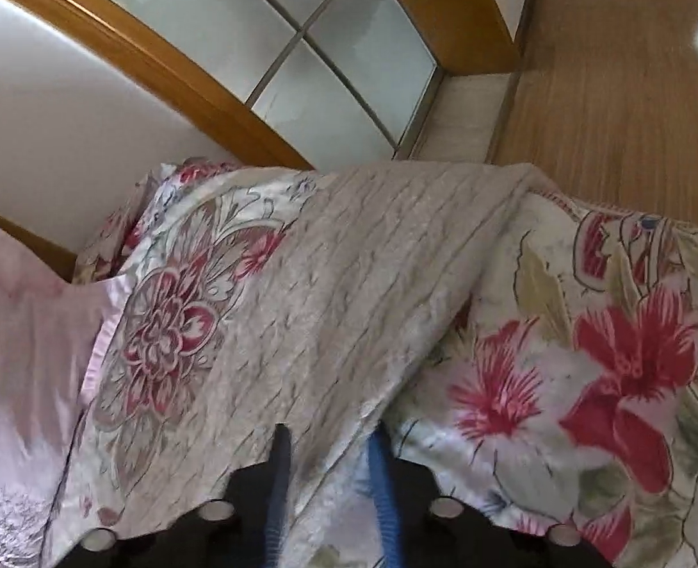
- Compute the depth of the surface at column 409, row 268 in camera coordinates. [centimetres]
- 14.3 centimetres
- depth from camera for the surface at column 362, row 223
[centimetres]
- 17.0 centimetres
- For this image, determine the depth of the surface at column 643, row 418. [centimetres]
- 8.4 centimetres
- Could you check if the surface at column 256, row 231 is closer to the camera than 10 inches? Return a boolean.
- true
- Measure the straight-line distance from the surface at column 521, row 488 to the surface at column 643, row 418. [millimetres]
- 42 millimetres
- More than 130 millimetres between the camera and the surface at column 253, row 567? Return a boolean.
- false
